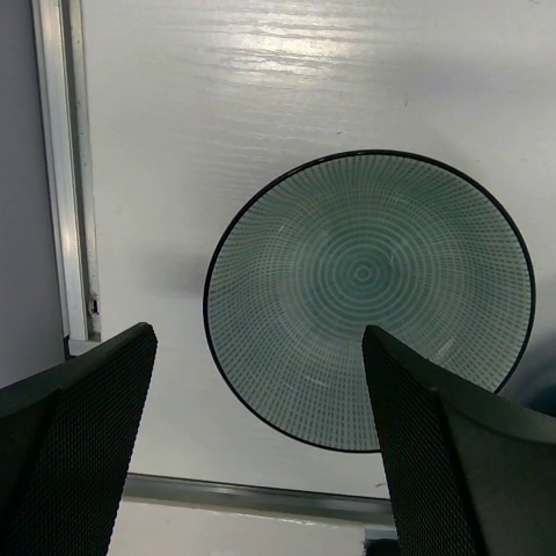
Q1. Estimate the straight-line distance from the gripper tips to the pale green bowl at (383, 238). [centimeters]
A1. 7.5 centimeters

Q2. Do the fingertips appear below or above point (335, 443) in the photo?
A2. above

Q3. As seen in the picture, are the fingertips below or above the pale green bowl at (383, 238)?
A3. below

